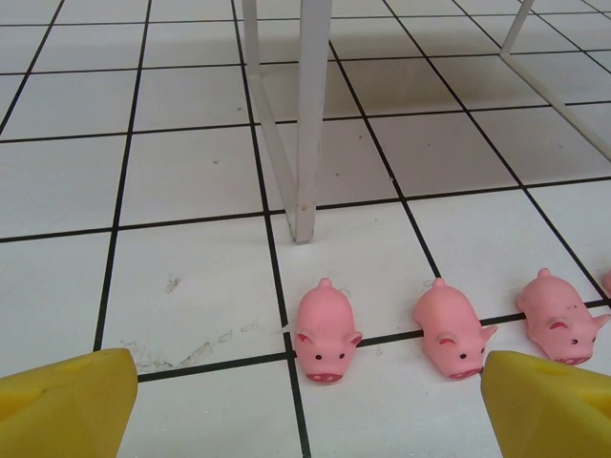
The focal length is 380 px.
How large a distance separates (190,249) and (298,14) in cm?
35.8

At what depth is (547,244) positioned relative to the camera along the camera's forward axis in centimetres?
25.8

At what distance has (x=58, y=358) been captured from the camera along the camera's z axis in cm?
19.2

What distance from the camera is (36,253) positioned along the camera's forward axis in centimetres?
23.0

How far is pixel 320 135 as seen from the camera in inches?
7.37

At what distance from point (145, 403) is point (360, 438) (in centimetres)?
10.5

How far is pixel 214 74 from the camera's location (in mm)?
365

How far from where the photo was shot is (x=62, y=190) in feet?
0.863

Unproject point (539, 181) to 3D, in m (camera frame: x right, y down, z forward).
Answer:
(0.188, -0.039, 0.297)

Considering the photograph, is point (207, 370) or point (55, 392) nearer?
point (55, 392)

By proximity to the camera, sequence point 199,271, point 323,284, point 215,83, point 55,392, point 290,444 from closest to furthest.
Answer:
point 55,392 < point 290,444 < point 323,284 < point 199,271 < point 215,83

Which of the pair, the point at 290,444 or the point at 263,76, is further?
the point at 263,76

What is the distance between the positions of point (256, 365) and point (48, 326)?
0.115 meters

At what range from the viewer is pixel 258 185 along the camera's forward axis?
0.277m

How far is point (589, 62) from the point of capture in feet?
1.395

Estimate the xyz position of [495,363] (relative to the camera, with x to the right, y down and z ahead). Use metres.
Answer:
(0.045, 0.031, 0.089)

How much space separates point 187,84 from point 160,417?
28.9 centimetres

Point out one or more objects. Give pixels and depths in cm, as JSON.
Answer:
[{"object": "shelf leg", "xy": [310, 143], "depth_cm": 19.0}]
